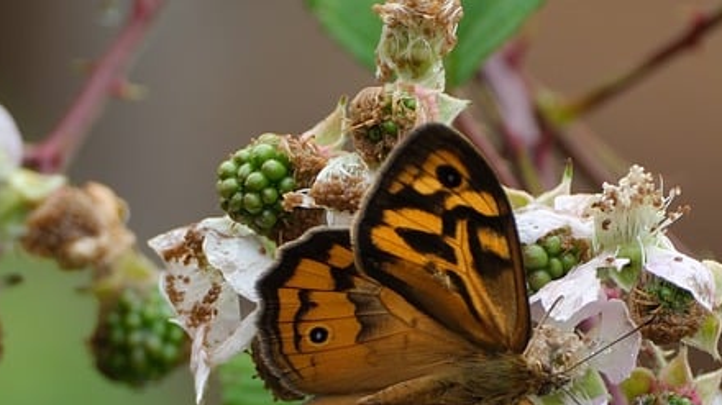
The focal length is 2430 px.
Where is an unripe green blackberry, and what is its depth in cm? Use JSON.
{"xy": [137, 338], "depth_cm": 31.4}
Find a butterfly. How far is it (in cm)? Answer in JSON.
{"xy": [415, 384], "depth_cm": 26.8}
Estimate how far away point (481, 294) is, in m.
0.264
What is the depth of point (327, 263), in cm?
25.7
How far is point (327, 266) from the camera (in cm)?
25.7
